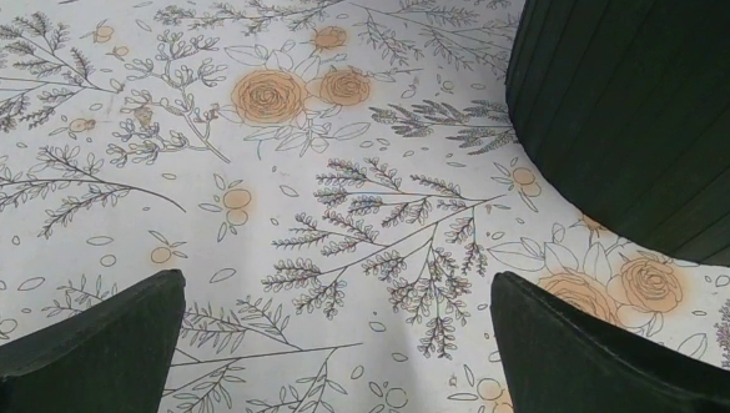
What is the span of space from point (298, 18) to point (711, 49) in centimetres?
21.6

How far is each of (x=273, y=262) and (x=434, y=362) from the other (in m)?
0.079

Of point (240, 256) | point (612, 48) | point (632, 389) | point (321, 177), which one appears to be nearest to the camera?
point (632, 389)

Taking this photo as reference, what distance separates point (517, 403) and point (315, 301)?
0.108 metres

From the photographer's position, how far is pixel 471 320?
0.223 metres

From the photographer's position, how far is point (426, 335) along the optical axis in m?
0.218

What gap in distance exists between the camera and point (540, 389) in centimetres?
11.5

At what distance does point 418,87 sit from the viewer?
29.1 centimetres

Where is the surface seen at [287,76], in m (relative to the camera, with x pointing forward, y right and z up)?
(0.289, -0.042, 0.070)

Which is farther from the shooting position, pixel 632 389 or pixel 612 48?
pixel 612 48

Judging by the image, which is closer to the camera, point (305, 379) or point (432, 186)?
point (305, 379)

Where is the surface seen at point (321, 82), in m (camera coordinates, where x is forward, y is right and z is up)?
(0.288, -0.024, 0.066)

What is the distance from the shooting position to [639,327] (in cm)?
22.7

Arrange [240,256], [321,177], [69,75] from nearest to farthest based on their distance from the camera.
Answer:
1. [240,256]
2. [321,177]
3. [69,75]

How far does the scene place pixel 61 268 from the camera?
0.221 metres

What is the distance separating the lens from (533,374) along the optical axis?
0.393ft

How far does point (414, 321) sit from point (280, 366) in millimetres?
57

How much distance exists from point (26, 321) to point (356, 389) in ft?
0.442

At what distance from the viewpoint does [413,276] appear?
231 mm

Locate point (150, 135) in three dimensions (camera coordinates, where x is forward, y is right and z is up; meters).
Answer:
(0.262, -0.106, 0.035)

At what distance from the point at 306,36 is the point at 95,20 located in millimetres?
122

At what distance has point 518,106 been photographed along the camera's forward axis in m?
0.271

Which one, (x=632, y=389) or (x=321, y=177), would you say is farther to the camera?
(x=321, y=177)
